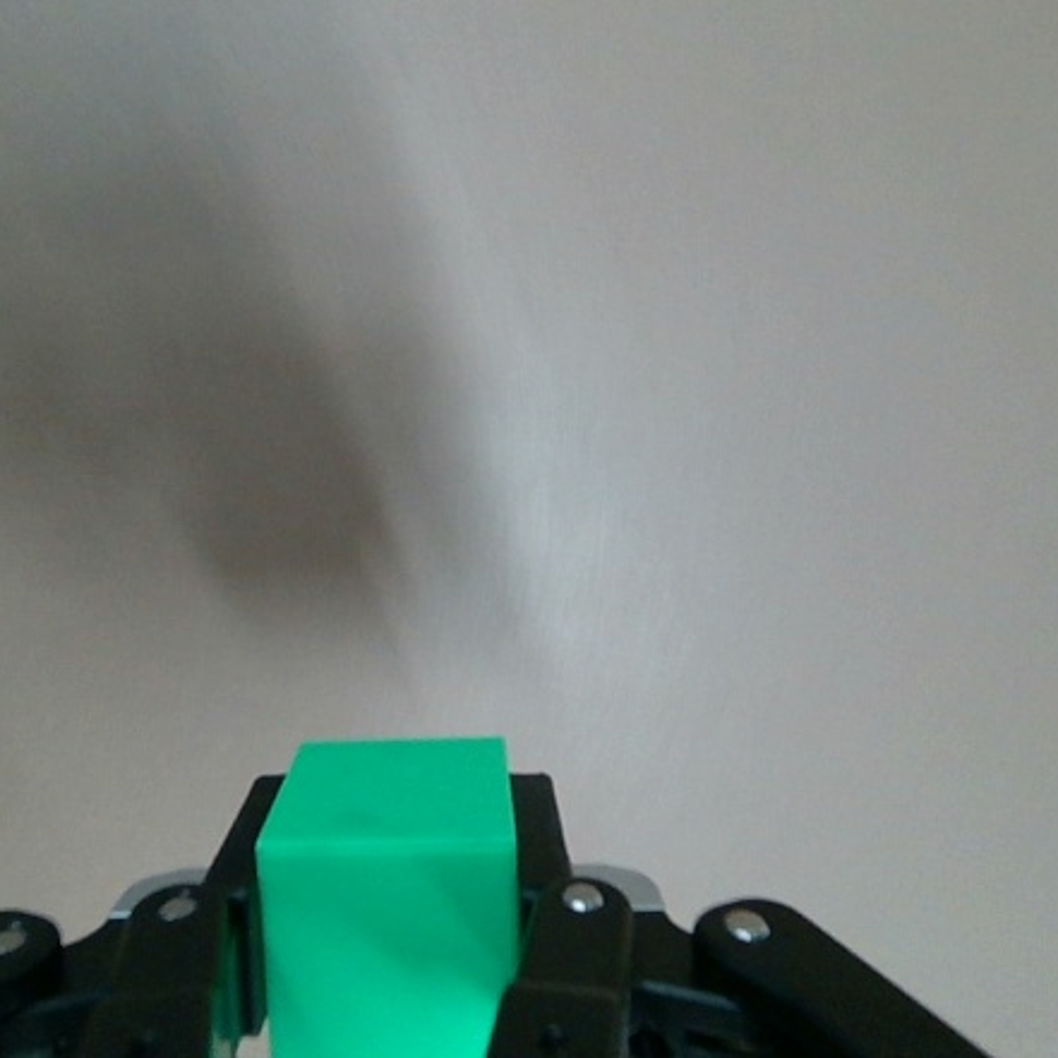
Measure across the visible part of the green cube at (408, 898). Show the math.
Physical size ≈ 3.3 cm
Edge pixels: (262, 898), (517, 898)
Size in pixels = 517 - 262 = 255 px
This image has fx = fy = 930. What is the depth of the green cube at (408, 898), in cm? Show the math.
Distance from the camera = focal length · physical size / size in pixels = 930 · 3.3 / 255 = 12.0 cm
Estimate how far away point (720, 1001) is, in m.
0.103
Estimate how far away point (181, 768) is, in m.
0.247
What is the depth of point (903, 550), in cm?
25.3
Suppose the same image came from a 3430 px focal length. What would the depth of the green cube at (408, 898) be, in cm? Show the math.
Distance from the camera = focal length · physical size / size in pixels = 3430 · 3.3 / 255 = 44.4 cm
